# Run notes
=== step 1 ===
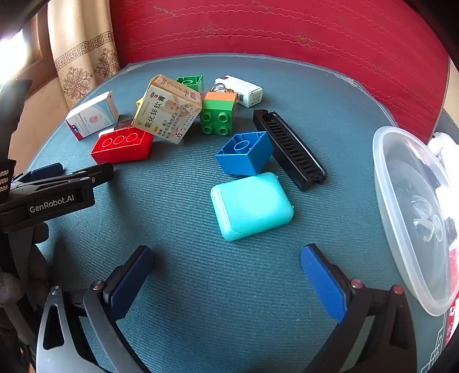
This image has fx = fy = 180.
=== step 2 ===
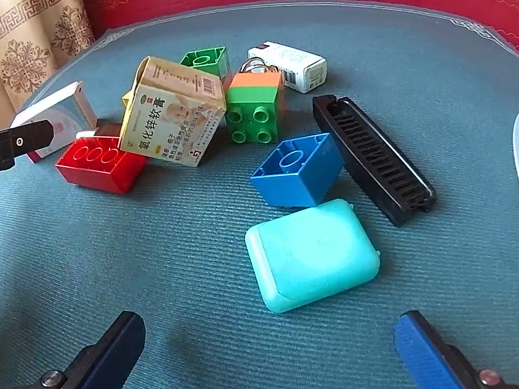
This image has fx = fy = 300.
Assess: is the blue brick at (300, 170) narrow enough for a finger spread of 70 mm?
yes

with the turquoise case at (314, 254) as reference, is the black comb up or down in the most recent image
up

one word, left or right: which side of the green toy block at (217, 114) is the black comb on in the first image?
right

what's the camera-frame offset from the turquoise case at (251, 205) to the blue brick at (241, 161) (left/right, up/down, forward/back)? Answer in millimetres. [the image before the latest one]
5 mm left, 30 mm up and 8 mm forward

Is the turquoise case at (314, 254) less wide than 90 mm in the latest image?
yes

